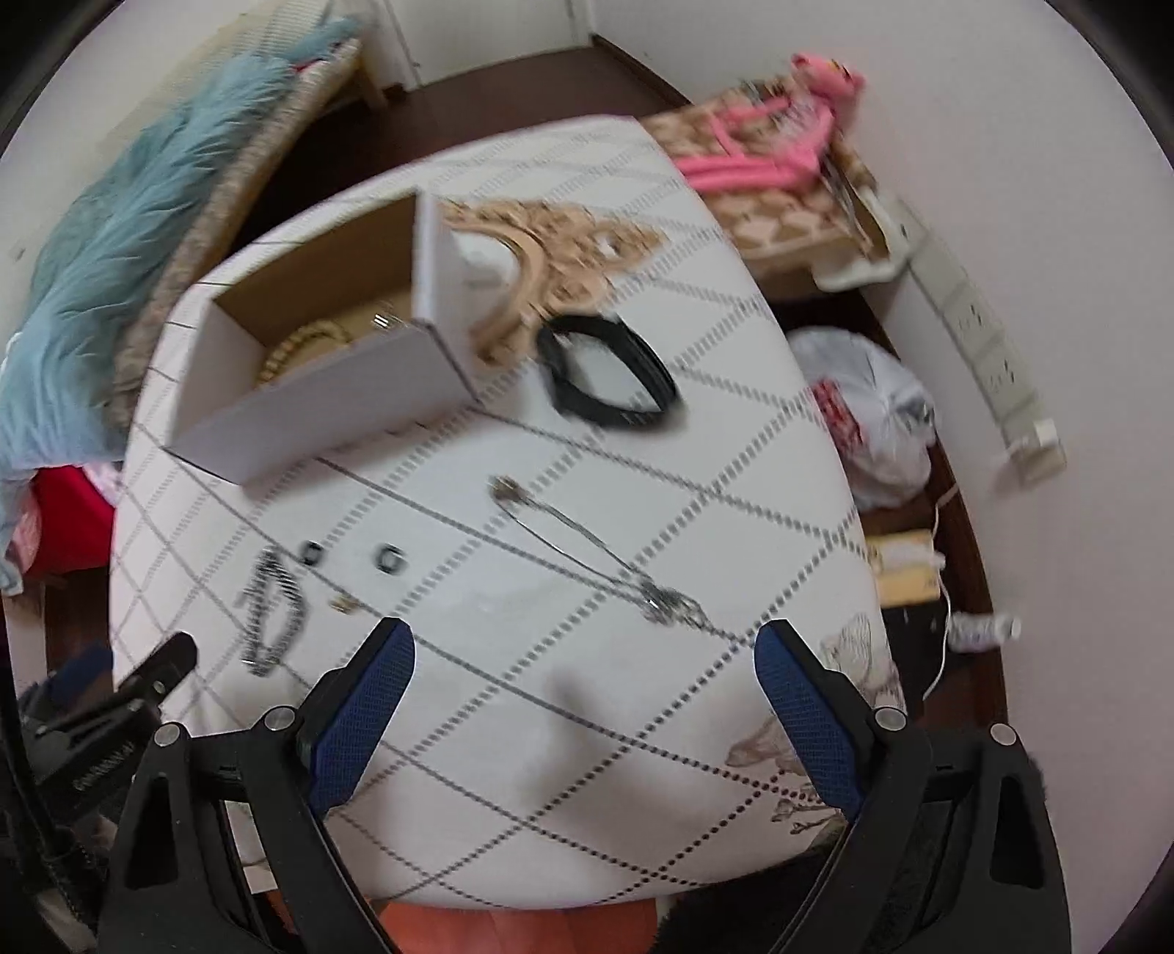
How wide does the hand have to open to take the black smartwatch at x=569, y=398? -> 58 mm
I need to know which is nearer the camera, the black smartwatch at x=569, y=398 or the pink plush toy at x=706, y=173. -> The black smartwatch
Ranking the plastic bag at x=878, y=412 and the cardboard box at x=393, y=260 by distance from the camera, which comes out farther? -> The plastic bag
